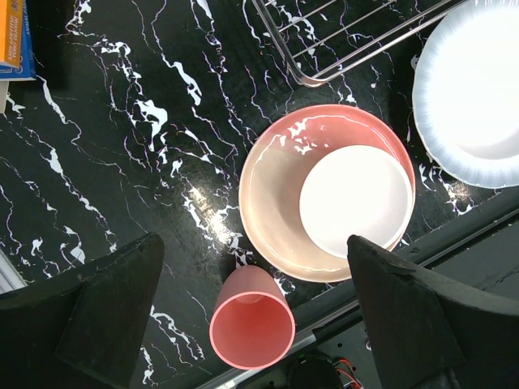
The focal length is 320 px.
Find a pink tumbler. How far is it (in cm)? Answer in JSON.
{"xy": [250, 324], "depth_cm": 33.6}
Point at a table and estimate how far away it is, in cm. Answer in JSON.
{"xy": [122, 162], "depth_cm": 36.1}
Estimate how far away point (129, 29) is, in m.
0.341
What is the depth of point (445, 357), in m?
0.072
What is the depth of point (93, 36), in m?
0.340
